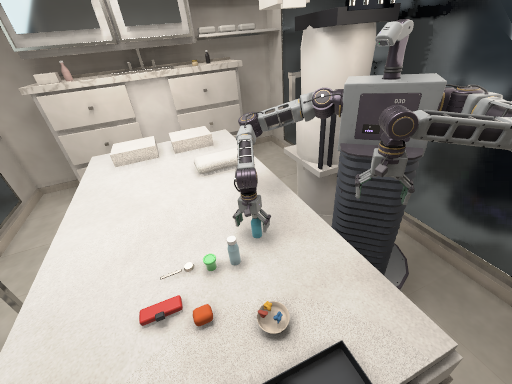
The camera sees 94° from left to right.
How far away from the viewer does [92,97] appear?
242.1cm

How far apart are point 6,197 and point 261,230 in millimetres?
3018

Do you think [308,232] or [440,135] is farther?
[308,232]

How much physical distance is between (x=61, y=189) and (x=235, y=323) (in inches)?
140.42

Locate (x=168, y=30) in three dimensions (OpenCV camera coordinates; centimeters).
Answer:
(-89.2, -164.6, 242.6)

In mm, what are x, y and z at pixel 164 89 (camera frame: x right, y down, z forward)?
(-1029, -1152, 2677)

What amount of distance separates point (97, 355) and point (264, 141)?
3645 mm

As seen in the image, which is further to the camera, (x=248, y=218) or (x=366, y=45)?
(x=366, y=45)

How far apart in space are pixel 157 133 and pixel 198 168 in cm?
166.2

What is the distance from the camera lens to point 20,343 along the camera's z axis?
2.365 feet

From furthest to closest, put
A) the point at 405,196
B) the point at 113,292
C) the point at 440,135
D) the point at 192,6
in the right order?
the point at 192,6 → the point at 113,292 → the point at 405,196 → the point at 440,135

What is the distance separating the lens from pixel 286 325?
67.1 cm

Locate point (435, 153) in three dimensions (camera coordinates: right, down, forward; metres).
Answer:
(1.212, -0.260, 1.607)

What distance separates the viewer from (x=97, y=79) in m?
2.38

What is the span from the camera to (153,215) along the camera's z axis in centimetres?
122.1

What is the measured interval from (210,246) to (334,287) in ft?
1.66

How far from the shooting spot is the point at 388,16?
1.37 m

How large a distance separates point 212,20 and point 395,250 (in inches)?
127.00

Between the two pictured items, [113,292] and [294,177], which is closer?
[113,292]

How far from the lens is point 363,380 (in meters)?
0.56

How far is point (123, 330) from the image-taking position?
0.73 metres

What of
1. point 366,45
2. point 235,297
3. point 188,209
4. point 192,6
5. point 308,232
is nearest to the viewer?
point 235,297

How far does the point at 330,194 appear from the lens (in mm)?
1952
